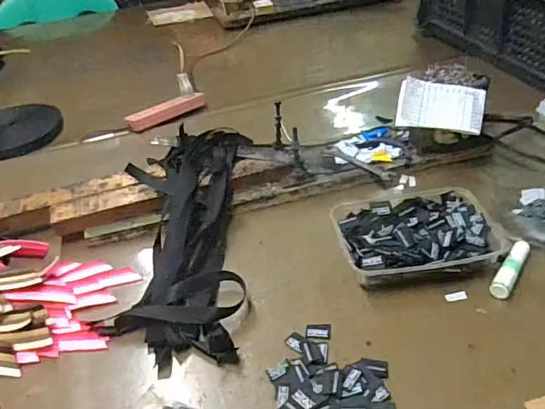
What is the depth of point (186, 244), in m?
0.548
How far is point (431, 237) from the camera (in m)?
0.542
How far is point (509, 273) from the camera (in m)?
0.514
